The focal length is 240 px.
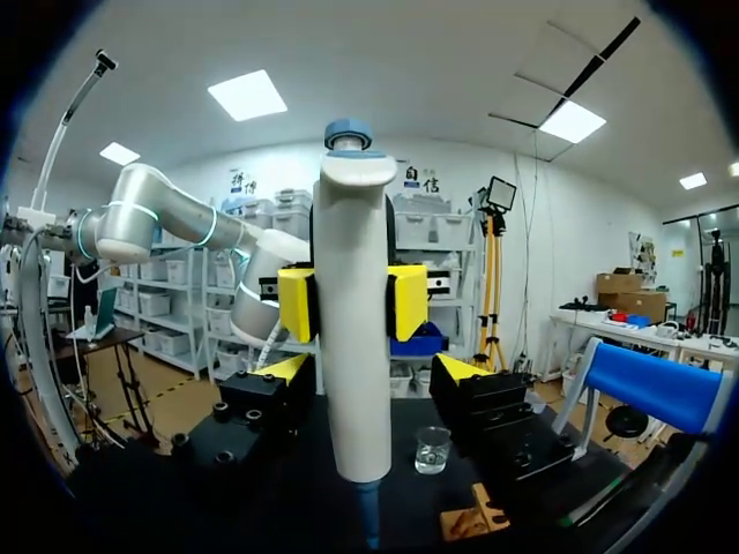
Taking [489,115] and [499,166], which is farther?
[499,166]

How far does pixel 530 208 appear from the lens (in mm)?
2309

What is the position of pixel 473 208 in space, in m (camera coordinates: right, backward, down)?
(0.779, -1.754, -0.482)

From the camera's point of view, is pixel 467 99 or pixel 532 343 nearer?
pixel 467 99

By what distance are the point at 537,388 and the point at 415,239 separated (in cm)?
198.4

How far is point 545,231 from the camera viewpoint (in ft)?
7.530

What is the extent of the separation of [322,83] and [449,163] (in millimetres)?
1529

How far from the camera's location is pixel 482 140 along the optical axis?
2.232m

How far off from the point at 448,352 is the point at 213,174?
130.21 inches

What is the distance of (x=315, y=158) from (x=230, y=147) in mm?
1199

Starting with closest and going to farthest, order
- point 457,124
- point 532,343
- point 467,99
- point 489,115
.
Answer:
point 467,99 → point 489,115 → point 457,124 → point 532,343

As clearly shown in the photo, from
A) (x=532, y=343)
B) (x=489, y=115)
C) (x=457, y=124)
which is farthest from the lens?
(x=532, y=343)

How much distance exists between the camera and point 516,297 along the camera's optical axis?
2.247m

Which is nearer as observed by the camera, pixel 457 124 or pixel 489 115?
pixel 489 115

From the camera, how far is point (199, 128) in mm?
1826

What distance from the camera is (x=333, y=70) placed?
138.0 centimetres

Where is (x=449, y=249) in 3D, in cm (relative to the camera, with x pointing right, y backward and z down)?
(56.9, -177.9, -15.2)

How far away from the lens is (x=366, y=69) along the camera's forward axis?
137.8 centimetres

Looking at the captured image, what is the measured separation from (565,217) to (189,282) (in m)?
4.215

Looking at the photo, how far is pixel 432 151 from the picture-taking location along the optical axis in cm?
236.6

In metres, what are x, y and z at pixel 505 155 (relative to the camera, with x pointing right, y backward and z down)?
(1.542, -2.344, -1.352)

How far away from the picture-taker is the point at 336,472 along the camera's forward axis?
329 mm

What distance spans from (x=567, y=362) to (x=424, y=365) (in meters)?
1.703
